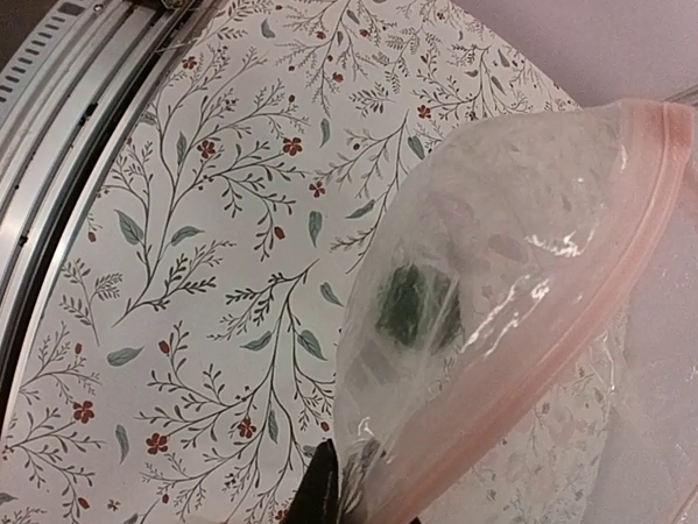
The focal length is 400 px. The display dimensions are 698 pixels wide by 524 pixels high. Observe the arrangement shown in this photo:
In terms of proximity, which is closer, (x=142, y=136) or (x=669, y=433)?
(x=142, y=136)

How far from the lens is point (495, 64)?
0.490 meters

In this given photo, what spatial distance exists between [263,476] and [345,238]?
0.718 feet

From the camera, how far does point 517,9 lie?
50.0 cm

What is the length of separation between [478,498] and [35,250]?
49.7 cm

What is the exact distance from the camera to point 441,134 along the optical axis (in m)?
0.420

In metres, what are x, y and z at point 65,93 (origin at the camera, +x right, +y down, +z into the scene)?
(-0.249, -0.147, 0.266)

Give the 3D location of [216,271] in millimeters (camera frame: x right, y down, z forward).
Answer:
(-105, 8, 304)

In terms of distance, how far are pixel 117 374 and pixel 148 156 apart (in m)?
0.177

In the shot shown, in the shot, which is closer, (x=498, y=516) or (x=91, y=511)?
(x=91, y=511)

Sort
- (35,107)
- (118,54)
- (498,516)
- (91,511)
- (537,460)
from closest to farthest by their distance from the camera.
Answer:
1. (91,511)
2. (35,107)
3. (118,54)
4. (498,516)
5. (537,460)

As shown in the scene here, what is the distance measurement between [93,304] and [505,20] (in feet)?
2.207

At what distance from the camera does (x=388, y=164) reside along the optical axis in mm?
384

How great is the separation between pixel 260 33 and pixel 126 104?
15.4 cm

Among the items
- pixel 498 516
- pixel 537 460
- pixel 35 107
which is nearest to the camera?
pixel 35 107

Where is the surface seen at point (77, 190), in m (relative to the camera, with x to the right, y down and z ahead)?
(-0.219, -0.057, 0.265)

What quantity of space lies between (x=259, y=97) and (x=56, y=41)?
0.708 ft

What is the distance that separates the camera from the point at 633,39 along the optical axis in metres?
0.456

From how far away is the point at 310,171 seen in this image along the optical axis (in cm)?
35.0

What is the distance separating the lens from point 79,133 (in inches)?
10.62

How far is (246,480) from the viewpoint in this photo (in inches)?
11.20

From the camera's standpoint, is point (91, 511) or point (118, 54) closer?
point (91, 511)

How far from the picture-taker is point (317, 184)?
1.149 ft
